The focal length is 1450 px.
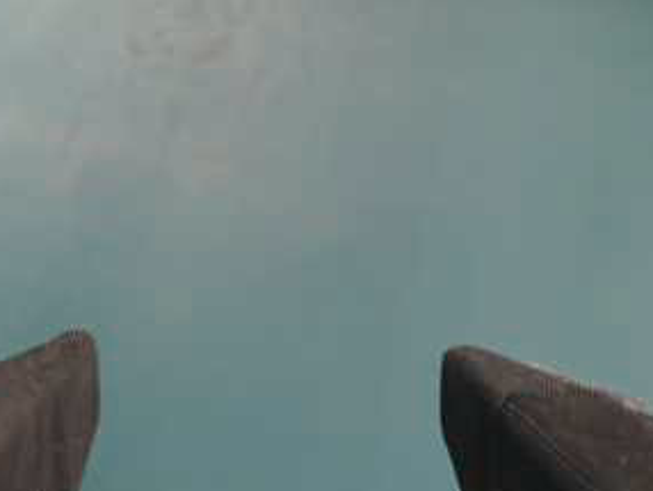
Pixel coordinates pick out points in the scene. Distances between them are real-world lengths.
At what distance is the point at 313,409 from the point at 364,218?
0.039 m

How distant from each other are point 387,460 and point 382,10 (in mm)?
95

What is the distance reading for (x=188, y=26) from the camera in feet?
0.935

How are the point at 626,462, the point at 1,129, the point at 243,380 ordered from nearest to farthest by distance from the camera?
the point at 626,462, the point at 243,380, the point at 1,129

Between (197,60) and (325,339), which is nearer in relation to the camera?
(325,339)

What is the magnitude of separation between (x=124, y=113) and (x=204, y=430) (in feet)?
0.217

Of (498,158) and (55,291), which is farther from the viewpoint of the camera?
(498,158)

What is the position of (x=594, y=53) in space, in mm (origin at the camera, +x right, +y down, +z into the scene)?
(52, -37, 290)

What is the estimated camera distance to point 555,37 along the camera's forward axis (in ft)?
0.955

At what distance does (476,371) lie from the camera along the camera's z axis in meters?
0.148

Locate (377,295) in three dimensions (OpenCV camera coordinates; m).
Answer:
(0.009, 0.009, 0.259)

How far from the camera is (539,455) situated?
123 mm

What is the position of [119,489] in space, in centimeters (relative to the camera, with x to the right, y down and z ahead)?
(-3.4, 4.0, 23.7)

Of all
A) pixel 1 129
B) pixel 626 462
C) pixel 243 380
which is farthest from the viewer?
pixel 1 129

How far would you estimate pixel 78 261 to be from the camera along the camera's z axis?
0.844 ft

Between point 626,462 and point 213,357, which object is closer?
point 626,462

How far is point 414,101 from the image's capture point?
11.05 inches

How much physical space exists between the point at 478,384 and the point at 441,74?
5.79 inches

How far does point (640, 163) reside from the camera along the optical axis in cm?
27.8

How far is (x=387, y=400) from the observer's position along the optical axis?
249 millimetres

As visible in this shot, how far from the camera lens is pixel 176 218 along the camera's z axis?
0.263 meters

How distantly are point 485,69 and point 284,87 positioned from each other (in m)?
0.039

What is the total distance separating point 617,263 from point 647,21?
57 millimetres
